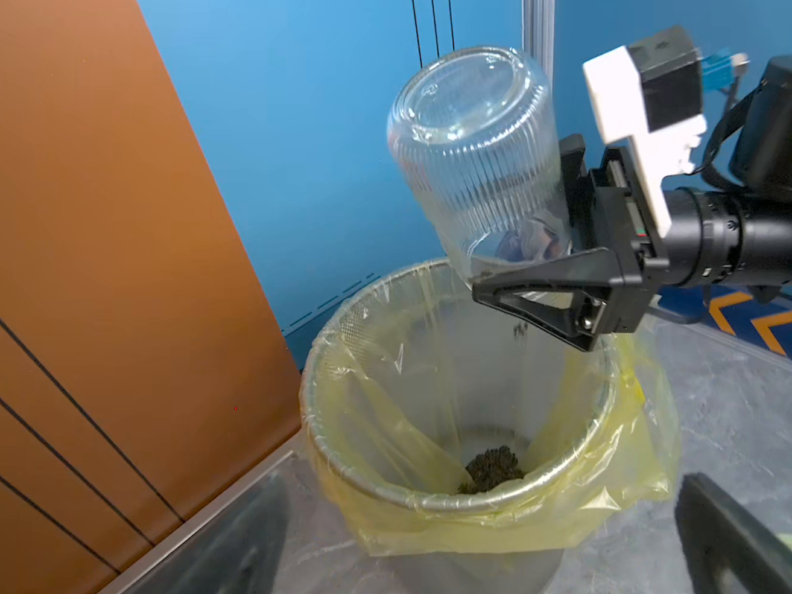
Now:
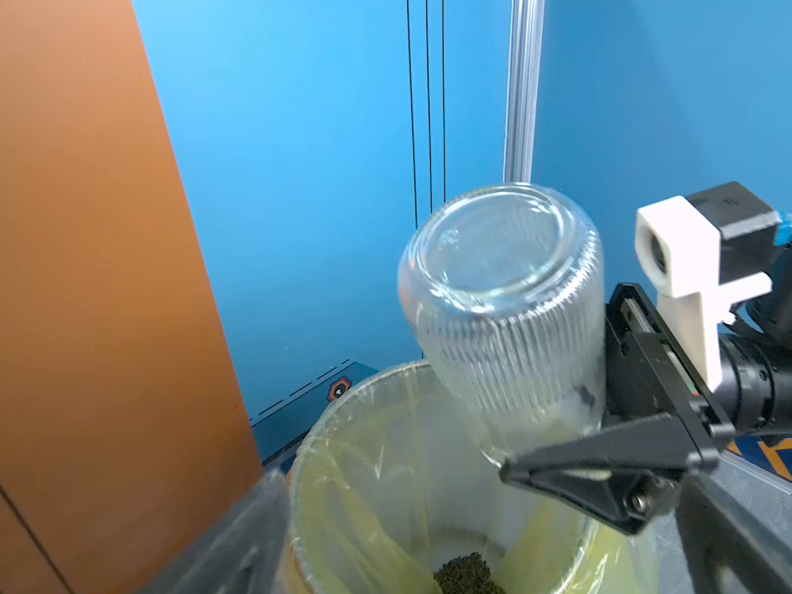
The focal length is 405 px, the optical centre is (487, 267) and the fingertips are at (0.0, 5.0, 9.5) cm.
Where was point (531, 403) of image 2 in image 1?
[493, 228]
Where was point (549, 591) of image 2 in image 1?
[560, 458]
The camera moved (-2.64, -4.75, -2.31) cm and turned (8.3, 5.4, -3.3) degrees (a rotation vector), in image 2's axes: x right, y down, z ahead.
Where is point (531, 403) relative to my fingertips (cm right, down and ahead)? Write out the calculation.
In image 1: (493, 228)
Lens distortion: small, but non-square pixels can throw off triangulation
Depth ~ 16.2 cm
Right of the camera ~ 1.8 cm
Down from the camera ~ 5.1 cm
Offset = (right, down, depth) - fingertips = (1.8, 5.1, 16.2) - (0.0, 5.0, 9.5) = (1.8, 0.1, 6.7) cm
Would closing now pinch that exact spot? no
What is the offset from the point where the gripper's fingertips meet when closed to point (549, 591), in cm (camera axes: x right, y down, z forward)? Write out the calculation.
In image 1: (560, 458)
Lens distortion: small, but non-square pixels can throw off triangulation
Depth ~ 27.4 cm
Right of the camera ~ 4.3 cm
Down from the camera ~ 20.5 cm
Offset = (right, down, depth) - fingertips = (4.3, 20.5, 27.4) - (0.0, 5.0, 9.5) = (4.3, 15.5, 17.9) cm
Would closing now pinch that exact spot? no
